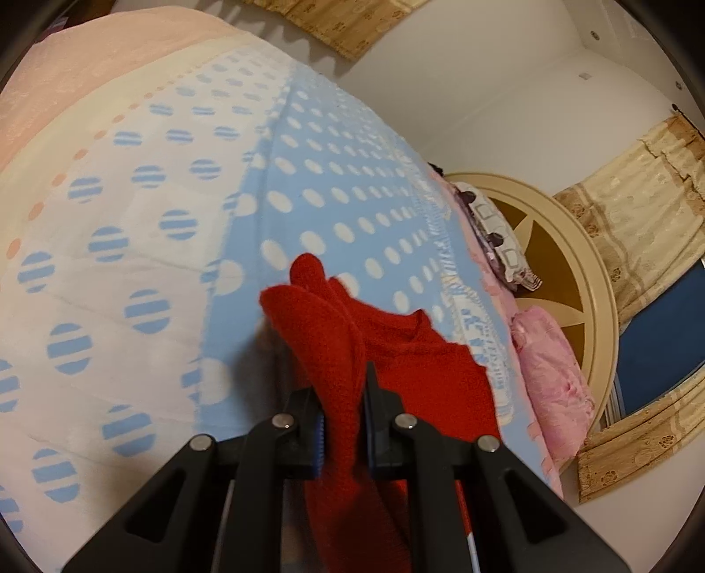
distance the spot at (264, 243) and the spot at (272, 347)
(Unit: m) Tell me briefly. -> It comes to 0.087 m.
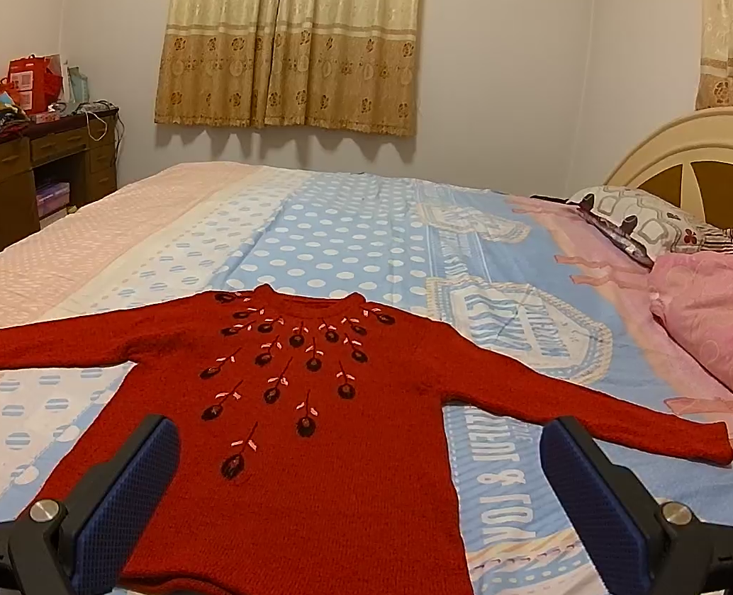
distance the spot at (277, 83) and the spot at (490, 145)
(Unit: m) Tell me briefly. -> It comes to 1.200 m.
